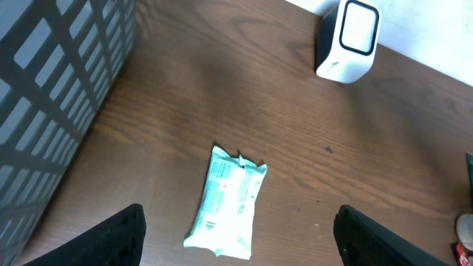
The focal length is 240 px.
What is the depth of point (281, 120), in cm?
40.0
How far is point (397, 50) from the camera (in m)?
0.54
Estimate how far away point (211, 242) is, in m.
0.30
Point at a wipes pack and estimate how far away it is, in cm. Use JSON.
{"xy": [222, 228], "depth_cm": 30.2}
